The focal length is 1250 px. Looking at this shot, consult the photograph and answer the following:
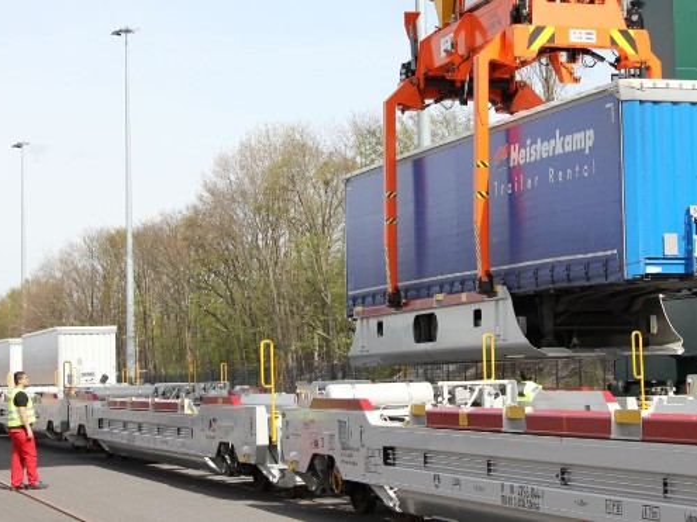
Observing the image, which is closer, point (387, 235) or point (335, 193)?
point (387, 235)

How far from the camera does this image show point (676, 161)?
13.2 meters

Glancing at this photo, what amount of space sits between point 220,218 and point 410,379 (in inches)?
1523

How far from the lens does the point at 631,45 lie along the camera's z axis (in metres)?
15.4

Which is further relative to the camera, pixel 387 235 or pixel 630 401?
pixel 387 235

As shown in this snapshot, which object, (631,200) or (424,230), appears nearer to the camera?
(631,200)

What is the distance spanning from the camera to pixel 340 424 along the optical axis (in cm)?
1364

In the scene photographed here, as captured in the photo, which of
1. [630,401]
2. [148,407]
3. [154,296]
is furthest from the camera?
[154,296]

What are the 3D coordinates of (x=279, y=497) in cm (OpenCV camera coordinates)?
(-90, 309, 1637)

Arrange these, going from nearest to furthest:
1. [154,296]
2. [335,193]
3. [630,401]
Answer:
[630,401]
[335,193]
[154,296]

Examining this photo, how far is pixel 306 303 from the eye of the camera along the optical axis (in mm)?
53267

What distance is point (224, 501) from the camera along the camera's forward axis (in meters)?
16.0

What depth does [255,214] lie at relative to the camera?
176 ft

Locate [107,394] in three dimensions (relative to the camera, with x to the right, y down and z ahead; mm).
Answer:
(-4826, 2681, 25064)

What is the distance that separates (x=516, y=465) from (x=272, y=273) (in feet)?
145

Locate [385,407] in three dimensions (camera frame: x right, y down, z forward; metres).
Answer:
(0.41, 1.63, 13.98)

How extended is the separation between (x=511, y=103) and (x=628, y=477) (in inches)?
385

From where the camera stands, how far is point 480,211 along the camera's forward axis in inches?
589

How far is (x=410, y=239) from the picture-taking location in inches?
682

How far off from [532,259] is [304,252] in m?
37.0

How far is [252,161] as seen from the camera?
174ft

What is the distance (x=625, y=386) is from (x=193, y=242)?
40.1 metres

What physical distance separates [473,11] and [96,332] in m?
22.7
